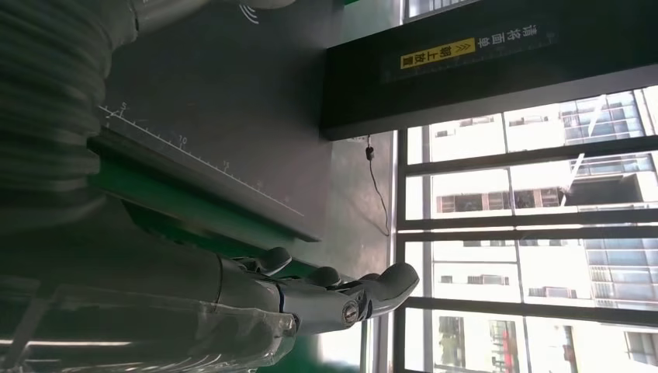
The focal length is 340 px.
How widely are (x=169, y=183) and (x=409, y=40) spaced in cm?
36.1

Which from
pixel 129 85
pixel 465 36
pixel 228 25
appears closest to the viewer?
pixel 129 85

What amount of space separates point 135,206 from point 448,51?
39.5 cm

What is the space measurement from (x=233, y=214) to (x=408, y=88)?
0.266 metres

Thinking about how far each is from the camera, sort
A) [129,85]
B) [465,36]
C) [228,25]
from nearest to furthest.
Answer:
[129,85]
[228,25]
[465,36]

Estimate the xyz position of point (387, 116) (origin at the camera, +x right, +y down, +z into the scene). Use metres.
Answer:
(0.076, -0.096, 0.427)

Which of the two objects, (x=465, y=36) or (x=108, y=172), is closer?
(x=108, y=172)

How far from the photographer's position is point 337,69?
489mm

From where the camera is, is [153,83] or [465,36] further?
[465,36]

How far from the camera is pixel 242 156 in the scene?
12.91 inches

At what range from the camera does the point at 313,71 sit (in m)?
0.467

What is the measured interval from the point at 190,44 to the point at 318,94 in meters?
0.226

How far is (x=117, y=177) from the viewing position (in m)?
0.241

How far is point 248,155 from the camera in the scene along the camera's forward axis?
0.336 meters

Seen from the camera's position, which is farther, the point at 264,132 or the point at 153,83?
the point at 264,132

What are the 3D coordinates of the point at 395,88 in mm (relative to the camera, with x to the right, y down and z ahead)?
(88, -133, 435)

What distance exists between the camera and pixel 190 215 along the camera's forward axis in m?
0.299

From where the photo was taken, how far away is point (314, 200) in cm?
44.9

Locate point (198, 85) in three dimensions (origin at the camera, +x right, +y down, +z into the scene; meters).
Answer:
(-0.110, -0.090, 0.282)

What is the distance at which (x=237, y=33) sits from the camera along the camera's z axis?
1.084ft

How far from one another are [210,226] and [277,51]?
0.217 m

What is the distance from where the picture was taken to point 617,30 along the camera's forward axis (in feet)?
1.185

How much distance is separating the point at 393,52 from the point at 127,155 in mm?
361
